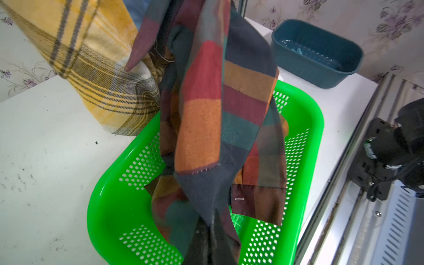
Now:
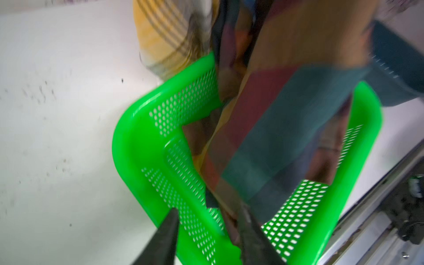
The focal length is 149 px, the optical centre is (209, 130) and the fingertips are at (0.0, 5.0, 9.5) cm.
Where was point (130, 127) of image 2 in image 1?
[101, 201]
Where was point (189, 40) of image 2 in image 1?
[141, 103]
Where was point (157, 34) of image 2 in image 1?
[110, 111]
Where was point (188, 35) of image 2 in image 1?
[138, 101]
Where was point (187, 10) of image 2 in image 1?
[130, 86]
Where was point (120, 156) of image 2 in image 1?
[96, 233]
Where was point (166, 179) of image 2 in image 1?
[151, 231]
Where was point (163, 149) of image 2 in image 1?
[144, 202]
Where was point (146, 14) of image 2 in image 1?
[94, 103]
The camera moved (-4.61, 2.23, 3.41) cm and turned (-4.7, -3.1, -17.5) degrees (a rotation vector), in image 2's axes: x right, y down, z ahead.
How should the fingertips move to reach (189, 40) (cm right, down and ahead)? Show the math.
Match in image 1: (141, 103)
Lens distortion: small, but non-square pixels can throw off triangulation
Depth ≈ 17.8 cm
Right of the camera ≈ -2.4 cm
Down from the camera ≈ -10.1 cm
From the fingertips = (right, down, depth) − fingertips = (-2.4, -10.1, 17.8) − (0.0, 5.0, 9.5) = (-2.4, -15.1, 8.3) cm
Between the fingers? no
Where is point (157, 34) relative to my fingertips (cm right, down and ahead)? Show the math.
Match in image 1: (110, 111)
Lens distortion: small, but non-square pixels can throw off triangulation
Depth ≈ 15.9 cm
Right of the camera ≈ -5.6 cm
Down from the camera ≈ -9.6 cm
From the fingertips = (right, down, depth) − fingertips = (-5.6, -9.6, 15.9) − (0.0, 5.0, 9.5) = (-5.6, -14.6, 6.4) cm
Between the fingers? no
